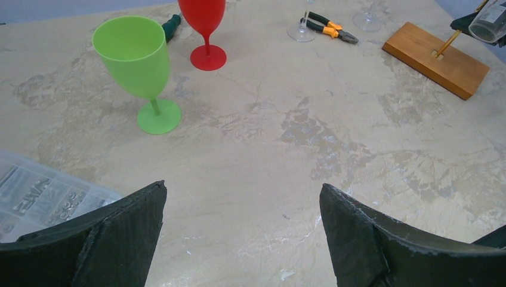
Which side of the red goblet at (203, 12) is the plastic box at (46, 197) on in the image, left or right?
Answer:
left
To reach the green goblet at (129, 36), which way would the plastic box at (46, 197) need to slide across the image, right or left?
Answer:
right
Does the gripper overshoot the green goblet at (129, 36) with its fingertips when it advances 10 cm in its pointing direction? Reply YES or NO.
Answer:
NO
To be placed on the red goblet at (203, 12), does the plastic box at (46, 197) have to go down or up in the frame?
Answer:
up
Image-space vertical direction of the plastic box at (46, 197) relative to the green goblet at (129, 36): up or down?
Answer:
down
